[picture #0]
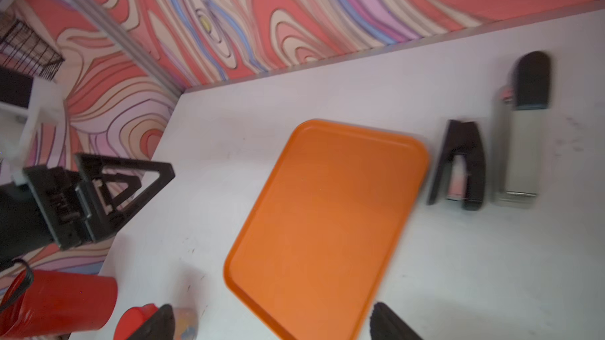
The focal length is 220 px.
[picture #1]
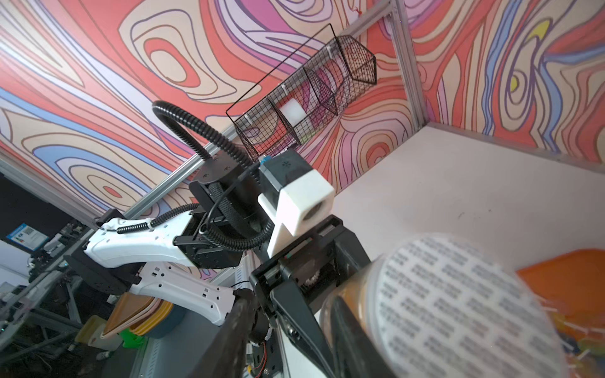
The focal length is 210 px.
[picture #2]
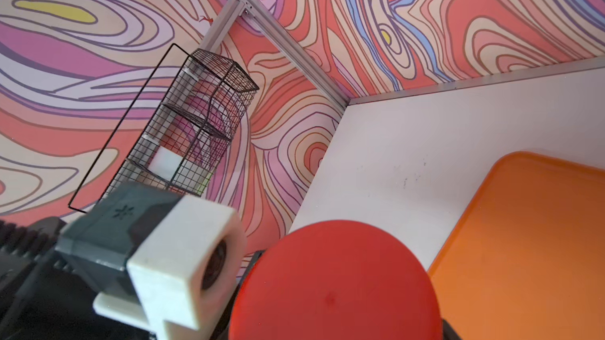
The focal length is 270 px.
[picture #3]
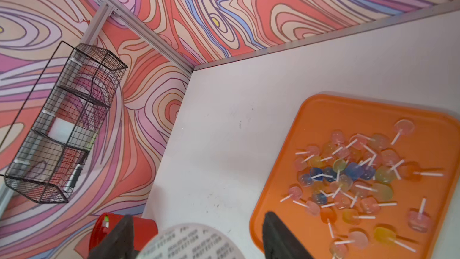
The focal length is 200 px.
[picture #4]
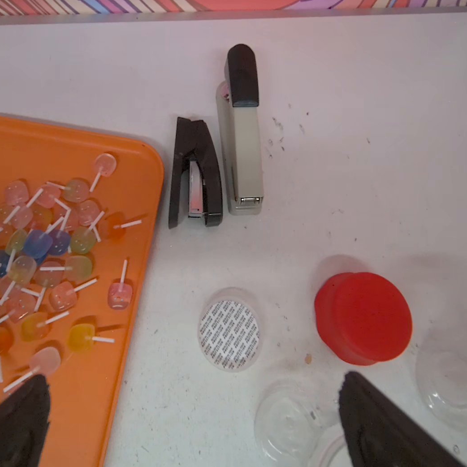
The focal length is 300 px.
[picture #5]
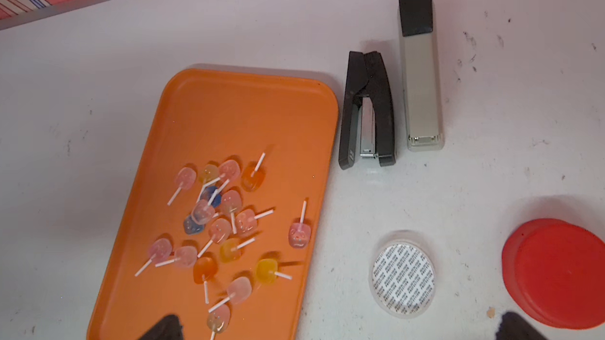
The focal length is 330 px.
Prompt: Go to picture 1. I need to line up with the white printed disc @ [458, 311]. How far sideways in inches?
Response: right by 1.9 inches

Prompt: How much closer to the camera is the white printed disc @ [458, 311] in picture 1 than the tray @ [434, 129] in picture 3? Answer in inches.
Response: 8.8 inches

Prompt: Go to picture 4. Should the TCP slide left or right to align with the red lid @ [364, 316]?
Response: right

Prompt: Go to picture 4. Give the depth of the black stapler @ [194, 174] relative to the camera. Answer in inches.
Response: roughly 11.3 inches

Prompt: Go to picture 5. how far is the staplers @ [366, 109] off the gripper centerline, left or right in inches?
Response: right by 0.8 inches

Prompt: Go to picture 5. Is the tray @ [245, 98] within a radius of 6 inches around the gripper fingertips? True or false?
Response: false

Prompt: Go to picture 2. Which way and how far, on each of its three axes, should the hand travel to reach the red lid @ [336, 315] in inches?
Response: left by 0.1 inches, then up by 1.0 inches, then back by 0.5 inches

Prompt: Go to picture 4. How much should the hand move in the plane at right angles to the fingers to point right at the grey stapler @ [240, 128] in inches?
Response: right by 1.4 inches, then up by 1.3 inches

